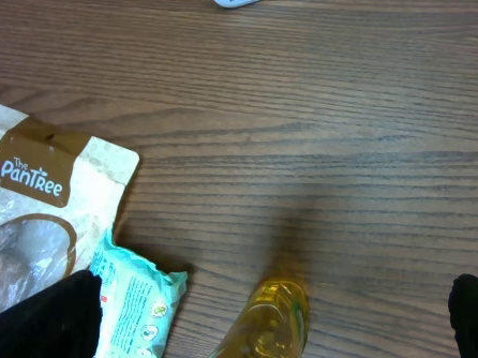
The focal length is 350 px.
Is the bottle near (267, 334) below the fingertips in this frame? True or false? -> True.
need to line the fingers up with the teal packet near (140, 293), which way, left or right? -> The answer is left.
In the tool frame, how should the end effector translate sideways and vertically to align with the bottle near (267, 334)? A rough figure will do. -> It's 1 centimeter left and 8 centimeters down in the gripper's frame.
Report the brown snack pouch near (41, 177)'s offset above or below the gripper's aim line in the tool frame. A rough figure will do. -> It's 5 centimeters down.
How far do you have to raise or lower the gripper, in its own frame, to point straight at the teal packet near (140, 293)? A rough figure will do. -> Go 11 centimeters down.
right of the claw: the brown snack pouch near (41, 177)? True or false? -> False
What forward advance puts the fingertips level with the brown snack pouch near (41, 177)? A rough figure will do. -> Roughly 17 centimeters ahead of the tips.
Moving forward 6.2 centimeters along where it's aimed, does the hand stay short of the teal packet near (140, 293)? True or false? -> True
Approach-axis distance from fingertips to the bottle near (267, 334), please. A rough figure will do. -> 5 centimeters more.
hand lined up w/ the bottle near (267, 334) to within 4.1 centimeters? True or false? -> False
